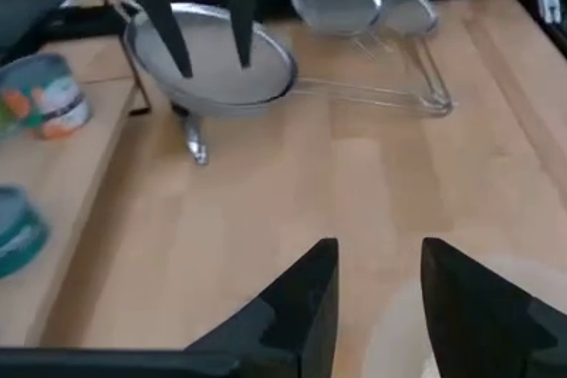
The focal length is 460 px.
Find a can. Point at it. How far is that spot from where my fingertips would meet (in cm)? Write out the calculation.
Where the fingertips would meet: pixel (377, 255), depth ~ 11.0 cm
Can: pixel (41, 93), depth ~ 40.8 cm
Ahead = object depth - fingertip depth = 40.8 - 11.0 = 29.8 cm
Right of the fingertips ~ -27.2 cm
Down from the fingertips ~ -9.3 cm
Straight-line distance = sqrt(ahead**2 + right**2 + down**2) = sqrt(29.8**2 + (-27.2)**2 + (-9.3)**2) = 41.4 cm
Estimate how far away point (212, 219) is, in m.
0.403
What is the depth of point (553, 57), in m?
0.549
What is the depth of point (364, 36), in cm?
62.7
